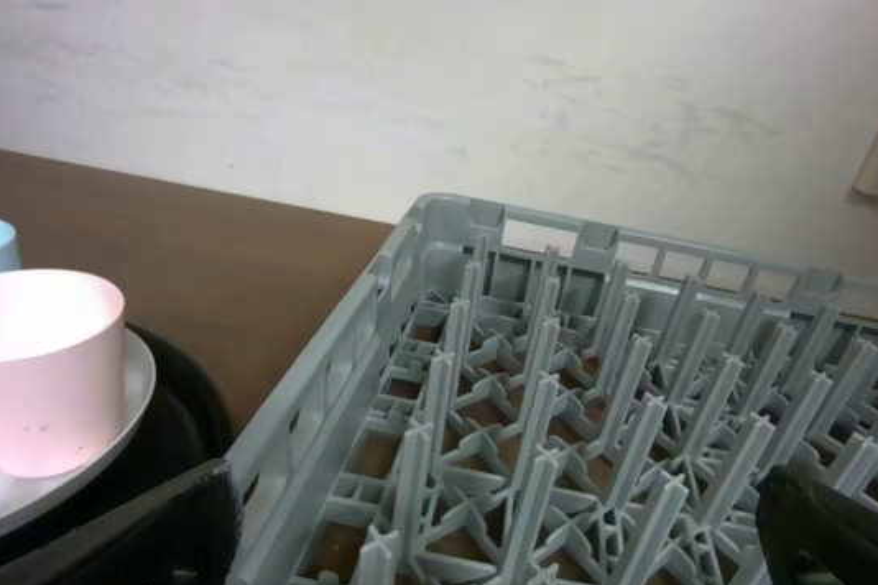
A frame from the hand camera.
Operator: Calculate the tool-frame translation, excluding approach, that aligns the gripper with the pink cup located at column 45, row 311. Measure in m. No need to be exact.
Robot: You'd move 0.23 m left and 0.05 m down.
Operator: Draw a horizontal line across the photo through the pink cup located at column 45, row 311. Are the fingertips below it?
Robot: Yes.
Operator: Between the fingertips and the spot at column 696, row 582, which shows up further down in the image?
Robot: The spot at column 696, row 582 is further down in the image.
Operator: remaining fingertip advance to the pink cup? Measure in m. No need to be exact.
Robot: 0.17 m.
